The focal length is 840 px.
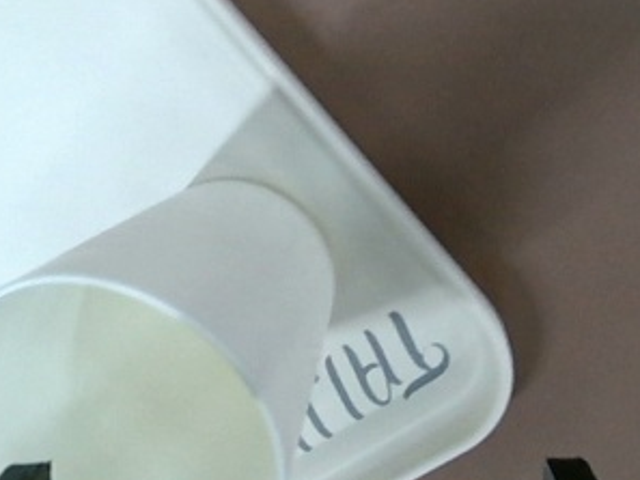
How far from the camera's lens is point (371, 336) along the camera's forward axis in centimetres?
24.3

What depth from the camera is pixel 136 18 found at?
224mm

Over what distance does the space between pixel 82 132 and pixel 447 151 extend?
0.106m

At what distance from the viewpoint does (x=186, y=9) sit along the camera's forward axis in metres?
0.219

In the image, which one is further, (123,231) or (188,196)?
(188,196)

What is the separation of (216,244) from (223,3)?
0.066 m

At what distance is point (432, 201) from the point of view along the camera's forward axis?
22.6 centimetres

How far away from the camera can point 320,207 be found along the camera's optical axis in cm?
23.1

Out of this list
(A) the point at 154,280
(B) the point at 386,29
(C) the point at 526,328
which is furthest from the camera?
(C) the point at 526,328

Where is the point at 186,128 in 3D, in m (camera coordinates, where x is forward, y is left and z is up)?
(0.233, 0.037, 0.031)

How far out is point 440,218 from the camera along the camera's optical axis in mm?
227

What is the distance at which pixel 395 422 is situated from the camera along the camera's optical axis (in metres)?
0.253

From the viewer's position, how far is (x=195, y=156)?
0.236 m

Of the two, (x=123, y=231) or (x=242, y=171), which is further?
(x=242, y=171)

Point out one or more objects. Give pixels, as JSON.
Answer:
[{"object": "cup", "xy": [156, 321]}]

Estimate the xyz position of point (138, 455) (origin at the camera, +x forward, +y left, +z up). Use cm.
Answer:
(18.9, 4.0, -4.7)

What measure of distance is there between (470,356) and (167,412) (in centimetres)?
8.7

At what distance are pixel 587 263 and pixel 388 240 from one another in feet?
0.175
